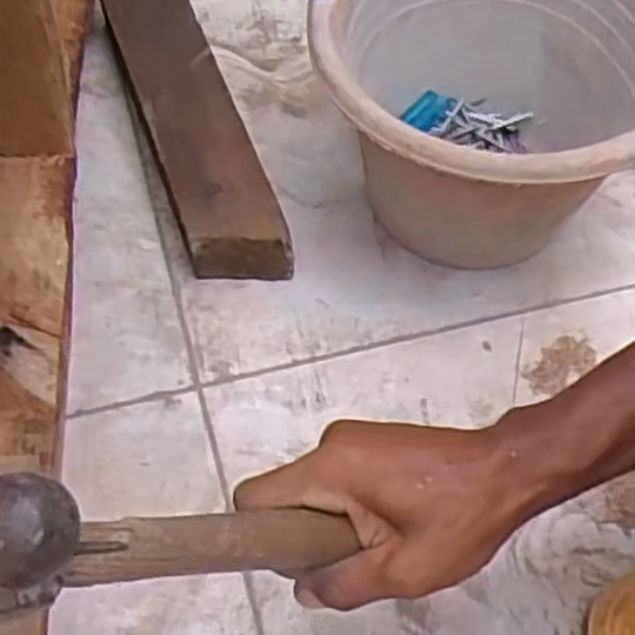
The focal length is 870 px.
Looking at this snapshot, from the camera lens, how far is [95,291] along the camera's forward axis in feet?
2.011

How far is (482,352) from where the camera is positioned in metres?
0.590

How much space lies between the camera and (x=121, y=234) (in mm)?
643

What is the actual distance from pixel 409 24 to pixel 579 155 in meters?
0.218

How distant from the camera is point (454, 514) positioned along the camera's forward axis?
0.344 meters

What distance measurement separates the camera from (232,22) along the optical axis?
31.01 inches

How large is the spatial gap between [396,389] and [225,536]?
26.7 centimetres

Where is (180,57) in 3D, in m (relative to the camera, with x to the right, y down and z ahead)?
(-0.106, -0.201, 0.677)

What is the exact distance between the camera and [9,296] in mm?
556

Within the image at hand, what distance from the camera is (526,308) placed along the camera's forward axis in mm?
612

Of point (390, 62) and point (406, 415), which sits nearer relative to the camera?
point (406, 415)

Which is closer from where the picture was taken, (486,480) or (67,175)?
(486,480)

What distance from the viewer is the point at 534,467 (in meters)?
0.352

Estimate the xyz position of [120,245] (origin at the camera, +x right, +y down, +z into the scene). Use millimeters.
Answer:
(-144, -53, 638)

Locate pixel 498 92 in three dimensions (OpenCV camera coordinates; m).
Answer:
(0.141, -0.175, 0.676)

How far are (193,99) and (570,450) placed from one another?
415 millimetres

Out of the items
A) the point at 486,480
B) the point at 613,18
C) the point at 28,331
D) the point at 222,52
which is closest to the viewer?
the point at 486,480

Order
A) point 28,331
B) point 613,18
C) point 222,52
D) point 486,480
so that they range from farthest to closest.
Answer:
1. point 222,52
2. point 613,18
3. point 28,331
4. point 486,480

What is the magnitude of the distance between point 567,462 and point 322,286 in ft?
0.964

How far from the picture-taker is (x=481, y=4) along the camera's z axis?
2.063 feet

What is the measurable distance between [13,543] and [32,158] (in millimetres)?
436

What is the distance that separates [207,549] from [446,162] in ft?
0.839

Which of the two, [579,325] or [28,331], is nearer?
[28,331]
